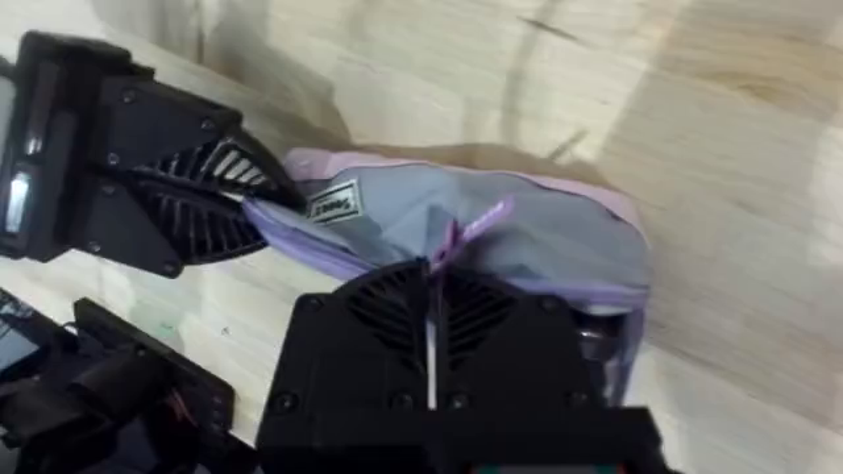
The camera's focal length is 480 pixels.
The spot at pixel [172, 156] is 9.7 centimeters above the table.
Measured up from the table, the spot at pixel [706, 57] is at 0.0 centimeters.
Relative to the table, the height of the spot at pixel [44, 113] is 12.9 centimeters.
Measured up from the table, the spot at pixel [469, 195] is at 6.3 centimeters.
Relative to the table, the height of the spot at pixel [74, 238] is 12.9 centimeters.
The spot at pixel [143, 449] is 4.3 centimeters above the table.
